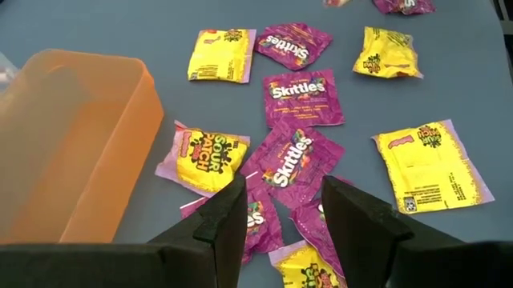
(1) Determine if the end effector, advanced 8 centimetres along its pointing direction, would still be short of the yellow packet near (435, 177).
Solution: Yes.
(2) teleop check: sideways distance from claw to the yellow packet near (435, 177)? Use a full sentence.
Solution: Lining my fingers up with the yellow packet near (435, 177) takes a sideways move of 15.0 centimetres to the right.
